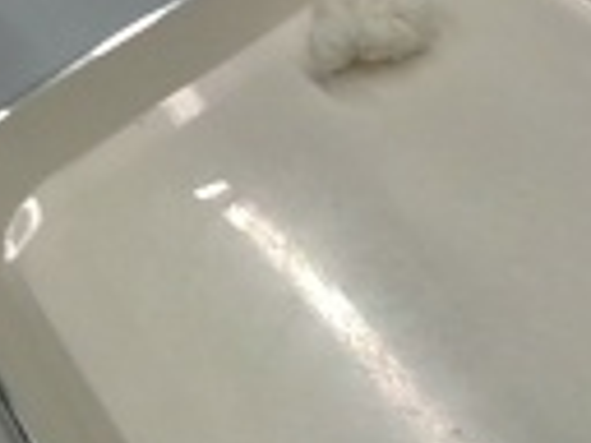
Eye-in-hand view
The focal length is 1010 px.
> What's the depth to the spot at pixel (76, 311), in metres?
0.192
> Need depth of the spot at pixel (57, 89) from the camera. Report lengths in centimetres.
20.4
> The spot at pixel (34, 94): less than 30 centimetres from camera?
Yes
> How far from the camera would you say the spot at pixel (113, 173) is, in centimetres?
20.9
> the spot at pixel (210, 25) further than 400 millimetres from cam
No
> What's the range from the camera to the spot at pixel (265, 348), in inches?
7.1
